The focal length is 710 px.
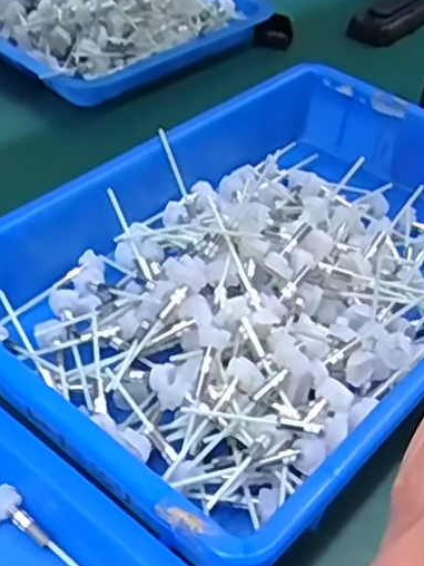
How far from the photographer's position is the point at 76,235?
1.492 ft

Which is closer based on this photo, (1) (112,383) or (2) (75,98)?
(1) (112,383)

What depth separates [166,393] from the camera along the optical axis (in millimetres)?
345

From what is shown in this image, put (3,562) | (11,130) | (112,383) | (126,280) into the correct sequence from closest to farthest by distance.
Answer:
(3,562) → (112,383) → (126,280) → (11,130)

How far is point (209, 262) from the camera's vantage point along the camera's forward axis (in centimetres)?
39.6

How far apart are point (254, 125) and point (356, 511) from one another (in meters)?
0.318

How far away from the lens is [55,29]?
2.074 ft

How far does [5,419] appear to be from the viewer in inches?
13.35

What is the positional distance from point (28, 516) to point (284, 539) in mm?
124

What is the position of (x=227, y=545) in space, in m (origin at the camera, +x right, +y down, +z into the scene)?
(0.006, 0.101, 0.263)

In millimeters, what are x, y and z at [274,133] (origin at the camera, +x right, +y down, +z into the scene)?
(49, -115, 572)

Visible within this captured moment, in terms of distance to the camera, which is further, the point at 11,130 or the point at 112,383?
the point at 11,130

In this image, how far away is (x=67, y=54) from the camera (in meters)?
0.633

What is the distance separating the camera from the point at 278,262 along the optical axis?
404 millimetres

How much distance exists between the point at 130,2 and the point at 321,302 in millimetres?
374

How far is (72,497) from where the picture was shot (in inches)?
12.30

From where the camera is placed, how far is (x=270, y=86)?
54.7cm

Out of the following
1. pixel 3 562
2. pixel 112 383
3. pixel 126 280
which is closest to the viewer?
pixel 3 562

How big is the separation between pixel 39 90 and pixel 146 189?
0.189 meters

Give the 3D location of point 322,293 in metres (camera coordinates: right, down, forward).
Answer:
(0.063, 0.007, 0.406)

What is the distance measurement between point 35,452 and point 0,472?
3.2cm

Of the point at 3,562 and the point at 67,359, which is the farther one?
the point at 67,359

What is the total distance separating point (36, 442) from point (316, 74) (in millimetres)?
353
